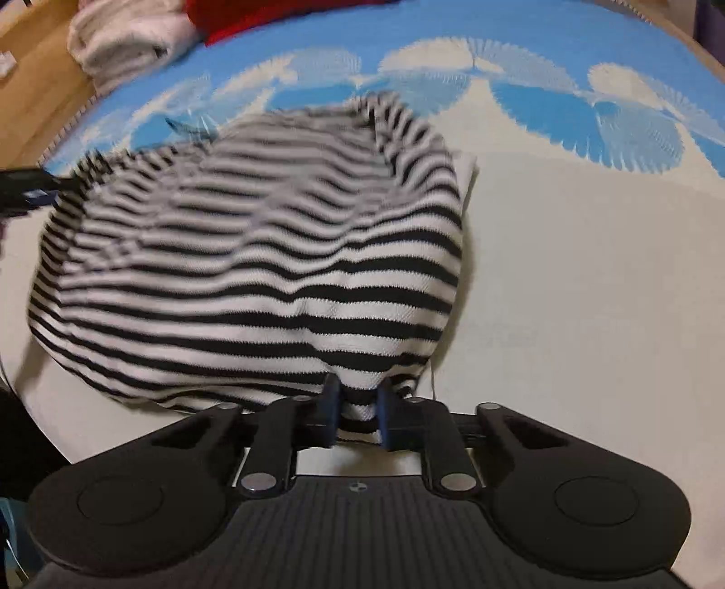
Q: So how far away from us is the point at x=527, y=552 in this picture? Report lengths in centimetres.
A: ~3.7cm
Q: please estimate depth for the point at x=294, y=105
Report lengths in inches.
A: ~14.7in
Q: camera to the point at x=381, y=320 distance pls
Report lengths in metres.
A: ~0.145m
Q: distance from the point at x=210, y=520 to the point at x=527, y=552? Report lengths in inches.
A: ~2.0in
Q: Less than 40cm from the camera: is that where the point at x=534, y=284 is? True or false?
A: True
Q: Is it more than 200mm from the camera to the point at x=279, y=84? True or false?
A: True
